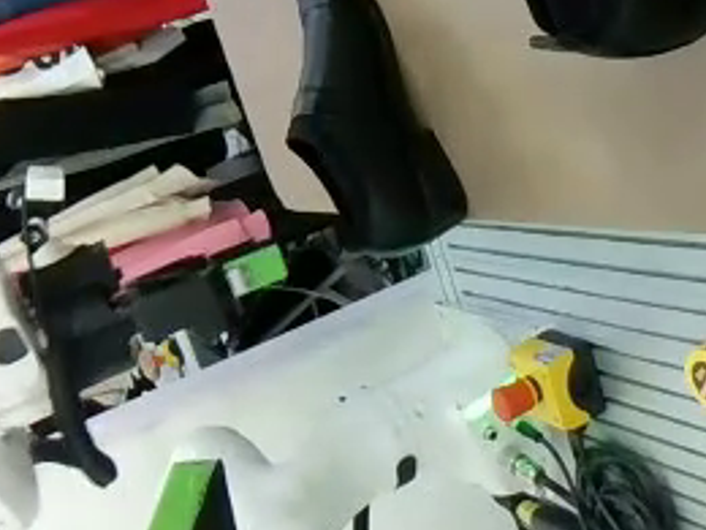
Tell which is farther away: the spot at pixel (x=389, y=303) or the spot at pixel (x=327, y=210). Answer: the spot at pixel (x=389, y=303)
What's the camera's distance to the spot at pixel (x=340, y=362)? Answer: 2.21 metres
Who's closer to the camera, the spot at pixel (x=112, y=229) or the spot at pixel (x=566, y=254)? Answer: the spot at pixel (x=566, y=254)
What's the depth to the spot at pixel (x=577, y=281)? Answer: 0.94 metres
